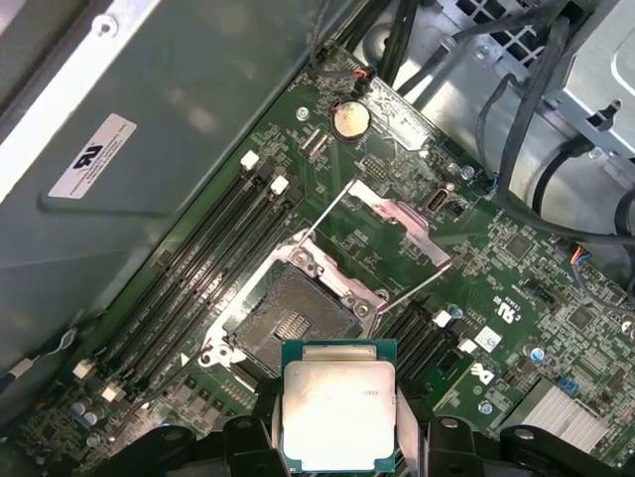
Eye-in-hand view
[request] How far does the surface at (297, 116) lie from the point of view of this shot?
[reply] About 22.5cm
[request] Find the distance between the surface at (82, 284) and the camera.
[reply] About 18.3cm
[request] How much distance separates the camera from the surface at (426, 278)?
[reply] About 23.3cm
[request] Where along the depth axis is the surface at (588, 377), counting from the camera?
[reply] About 23.8cm
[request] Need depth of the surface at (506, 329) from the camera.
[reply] About 23.6cm
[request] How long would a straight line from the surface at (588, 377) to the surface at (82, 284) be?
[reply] About 28.9cm
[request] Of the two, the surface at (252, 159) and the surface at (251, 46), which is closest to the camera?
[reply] The surface at (251, 46)
